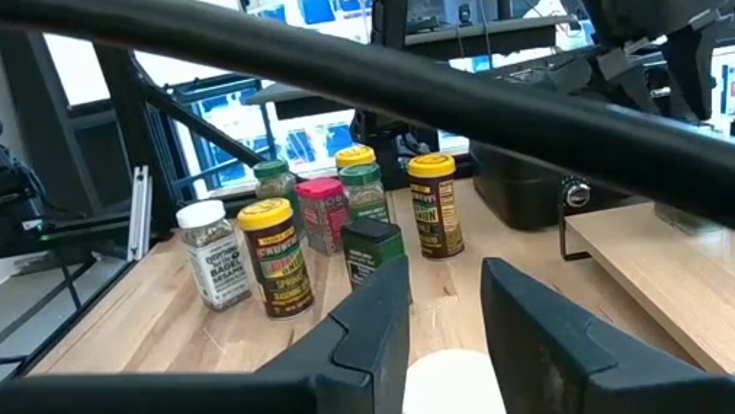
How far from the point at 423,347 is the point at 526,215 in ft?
0.744

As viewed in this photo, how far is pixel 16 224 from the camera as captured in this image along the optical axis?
797mm

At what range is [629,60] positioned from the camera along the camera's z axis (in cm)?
33.8

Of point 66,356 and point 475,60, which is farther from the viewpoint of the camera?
point 475,60

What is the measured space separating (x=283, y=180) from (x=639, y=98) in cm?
41.2

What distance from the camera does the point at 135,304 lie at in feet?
1.827

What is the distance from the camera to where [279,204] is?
1.466ft

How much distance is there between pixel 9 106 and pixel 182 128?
247.1cm

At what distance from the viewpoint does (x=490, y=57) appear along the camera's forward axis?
102.2 centimetres

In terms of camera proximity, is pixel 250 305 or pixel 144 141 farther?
pixel 144 141

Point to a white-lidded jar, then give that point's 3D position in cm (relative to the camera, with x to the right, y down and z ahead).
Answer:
[448,400], at (3.1, 7.4, 17.9)

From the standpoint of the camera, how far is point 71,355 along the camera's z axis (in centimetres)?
48.1

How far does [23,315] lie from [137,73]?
2.290 m

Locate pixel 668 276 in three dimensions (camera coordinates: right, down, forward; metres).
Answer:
(0.220, 0.051, 0.325)

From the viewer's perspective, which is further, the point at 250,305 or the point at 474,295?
the point at 250,305

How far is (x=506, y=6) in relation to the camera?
4.197 feet

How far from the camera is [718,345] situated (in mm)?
256

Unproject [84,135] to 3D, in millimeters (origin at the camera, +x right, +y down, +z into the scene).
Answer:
(-1491, -380, 2589)
